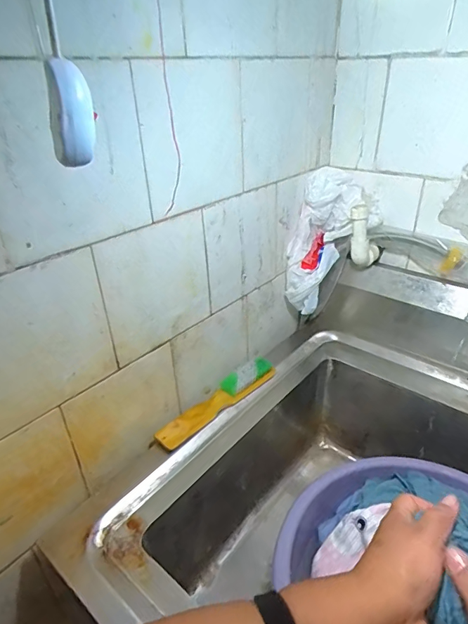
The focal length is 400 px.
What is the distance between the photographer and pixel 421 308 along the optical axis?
2.036ft

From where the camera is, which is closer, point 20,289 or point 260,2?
point 20,289

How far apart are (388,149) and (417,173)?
0.06 metres

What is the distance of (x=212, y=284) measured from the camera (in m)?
0.54

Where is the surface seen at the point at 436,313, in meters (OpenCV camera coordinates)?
(0.309, 0.002, 0.616)

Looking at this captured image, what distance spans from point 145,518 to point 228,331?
0.868 feet

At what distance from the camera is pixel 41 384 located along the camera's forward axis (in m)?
0.39

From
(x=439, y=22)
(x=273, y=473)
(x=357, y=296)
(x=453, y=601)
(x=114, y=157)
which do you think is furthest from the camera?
(x=357, y=296)

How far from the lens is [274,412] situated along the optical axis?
23.04 inches

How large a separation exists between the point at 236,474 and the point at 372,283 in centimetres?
36.3

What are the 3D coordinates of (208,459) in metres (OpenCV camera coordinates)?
(-0.032, 0.182, 0.500)

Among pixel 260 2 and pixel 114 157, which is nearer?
pixel 114 157

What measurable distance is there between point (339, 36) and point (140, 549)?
0.72 metres

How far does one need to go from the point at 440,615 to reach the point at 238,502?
33.6cm

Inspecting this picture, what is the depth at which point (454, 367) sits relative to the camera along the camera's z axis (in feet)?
2.04

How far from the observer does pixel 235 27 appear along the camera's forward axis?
1.464 ft

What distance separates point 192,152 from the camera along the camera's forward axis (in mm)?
441

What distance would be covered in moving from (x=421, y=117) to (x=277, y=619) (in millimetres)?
613

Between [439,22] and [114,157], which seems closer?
[114,157]

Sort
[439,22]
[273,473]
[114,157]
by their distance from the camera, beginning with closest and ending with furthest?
[114,157]
[439,22]
[273,473]

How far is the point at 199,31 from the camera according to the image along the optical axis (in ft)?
1.36

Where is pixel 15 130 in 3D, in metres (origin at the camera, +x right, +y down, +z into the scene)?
(-0.168, -0.139, 0.309)

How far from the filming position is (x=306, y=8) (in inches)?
20.50
